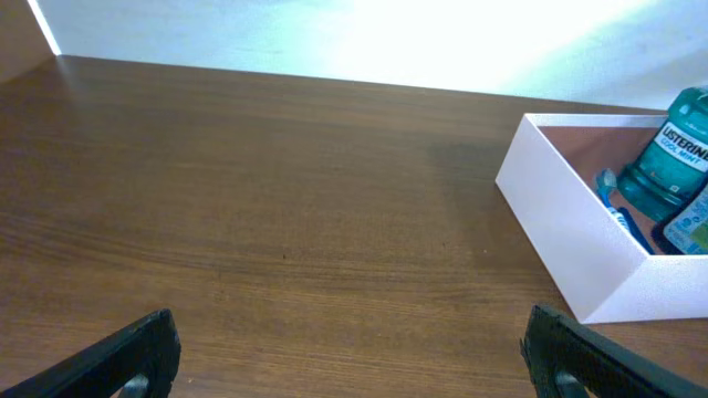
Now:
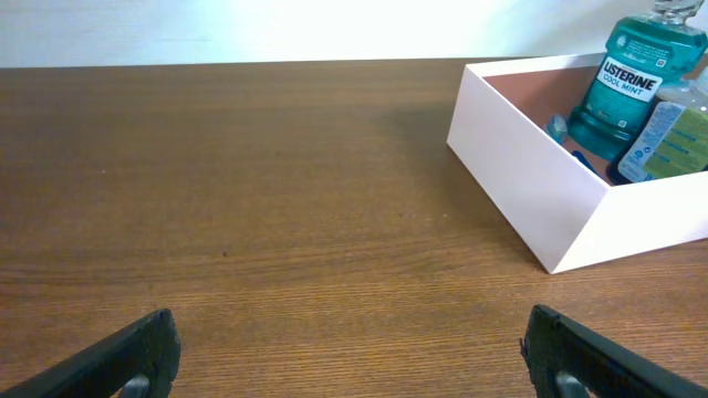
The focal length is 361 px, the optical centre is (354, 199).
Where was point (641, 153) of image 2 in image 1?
[689, 221]
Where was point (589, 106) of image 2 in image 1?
[642, 166]
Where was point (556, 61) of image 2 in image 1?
[614, 119]
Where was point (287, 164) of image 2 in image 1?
[344, 180]
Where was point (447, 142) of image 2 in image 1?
[495, 180]
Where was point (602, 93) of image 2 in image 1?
[657, 155]
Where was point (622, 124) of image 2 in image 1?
[674, 188]
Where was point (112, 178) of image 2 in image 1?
[192, 172]
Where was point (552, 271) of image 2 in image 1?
[582, 321]
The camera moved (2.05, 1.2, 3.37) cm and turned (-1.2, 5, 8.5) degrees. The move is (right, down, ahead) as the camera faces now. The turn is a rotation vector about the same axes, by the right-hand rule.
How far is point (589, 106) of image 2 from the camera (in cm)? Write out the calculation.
Match in image 1: (642, 166)
Lens distortion: small
With the camera's turn undone = (642, 166) rotated by (1.2, -5, -8.5) degrees = (587, 123)
Disparity in y = 123 − 106 = 17 px
Pixels from centre = 123 − 199 = -76 px
Depth = (focal length × move down − pixels from centre × move ahead) / disparity = (361 × 1.2 − (-76) × 3.37) / 17 = (433.2 − (-256.12)) / 17 = 689.32 / 17 = 40.5 cm
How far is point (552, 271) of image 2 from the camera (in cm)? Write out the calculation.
Match in image 1: (582, 321)
Lens distortion: small
With the camera's turn undone = (582, 321) rotated by (1.2, -5, -8.5) degrees = (553, 276)
Disparity in y = 276 − 271 = 5 px, too small to triangulate
Depth ≈ 28.5 cm
